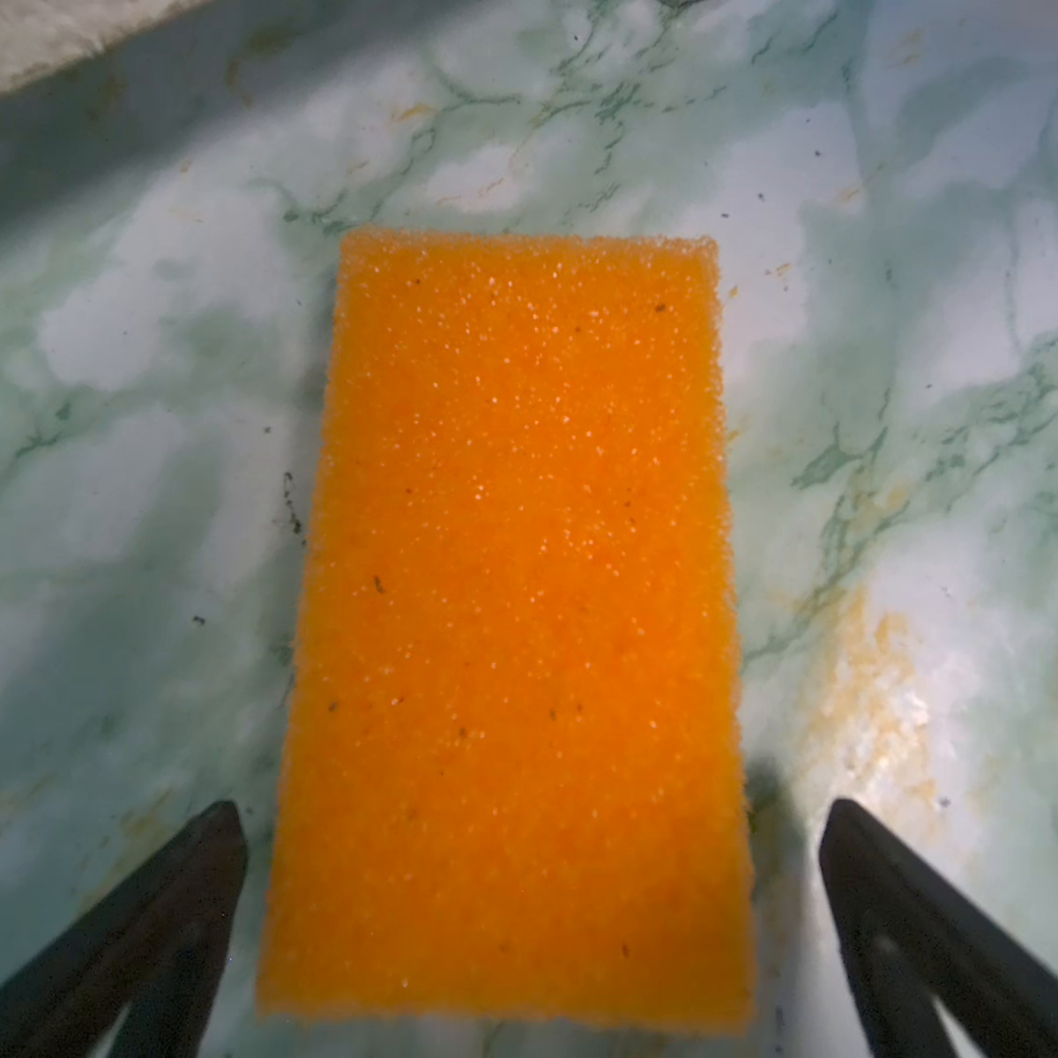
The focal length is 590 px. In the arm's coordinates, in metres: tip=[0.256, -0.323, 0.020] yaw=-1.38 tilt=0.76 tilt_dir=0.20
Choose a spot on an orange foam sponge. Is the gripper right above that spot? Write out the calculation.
Orange foam sponge: pixel (513, 857)
Where the gripper would land: (524, 833)
Error right in the image ≈ -0.002 m
Error up in the image ≈ -0.001 m
Image right, in the arm's axes = (cos(yaw), sin(yaw)) = (cos(-1.38), sin(-1.38)) = (0.190, -0.982)
Image up, in the arm's axes = (-sin(yaw), cos(yaw)) = (0.982, 0.190)
Move = error right × image right + error up × image up = -0.002 × (0.190, -0.982) + (-0.001) × (0.982, 0.190) = (-0.001, 0.002) m
Target = tip + move = (0.256, -0.323) + (-0.001, 0.002) = (0.255, -0.321) m
Distance to move = √((-0.001)² + 0.002²) = 0.002 m
Lined up (within 0.02 m)? 0.002 < 0.02, so yes
